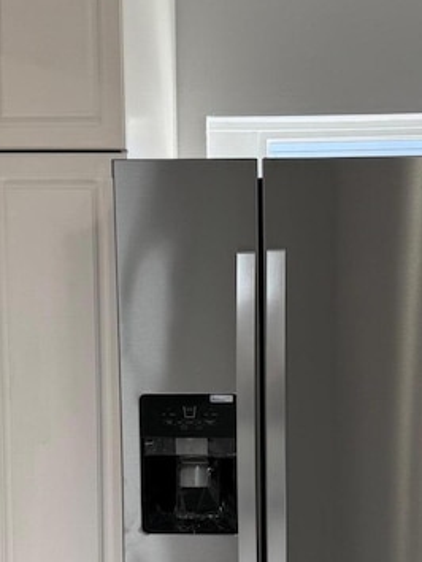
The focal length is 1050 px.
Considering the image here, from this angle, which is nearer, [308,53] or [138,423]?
[138,423]

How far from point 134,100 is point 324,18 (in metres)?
0.76

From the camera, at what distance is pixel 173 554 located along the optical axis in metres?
2.29

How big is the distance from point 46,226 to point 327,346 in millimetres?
733

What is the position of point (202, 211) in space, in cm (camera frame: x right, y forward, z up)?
(-2, 227, 14)

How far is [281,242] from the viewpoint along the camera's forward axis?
2237mm

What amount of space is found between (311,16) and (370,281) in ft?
3.65

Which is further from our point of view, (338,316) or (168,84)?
(168,84)

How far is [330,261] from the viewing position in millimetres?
2224

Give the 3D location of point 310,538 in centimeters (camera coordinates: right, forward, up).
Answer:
(21, 224, -56)

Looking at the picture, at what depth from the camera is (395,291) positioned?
2213 millimetres

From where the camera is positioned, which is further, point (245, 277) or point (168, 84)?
point (168, 84)

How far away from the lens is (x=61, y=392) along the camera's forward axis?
8.18 feet

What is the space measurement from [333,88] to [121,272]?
3.47 feet

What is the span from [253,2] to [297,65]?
22 cm

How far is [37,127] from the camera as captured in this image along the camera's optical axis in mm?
2496

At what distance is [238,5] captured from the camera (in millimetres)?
3069

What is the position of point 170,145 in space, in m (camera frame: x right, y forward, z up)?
(-0.11, 3.02, 0.38)

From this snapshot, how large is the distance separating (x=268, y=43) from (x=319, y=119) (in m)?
0.26

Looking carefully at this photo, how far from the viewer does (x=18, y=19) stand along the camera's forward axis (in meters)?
2.50

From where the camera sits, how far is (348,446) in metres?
2.22
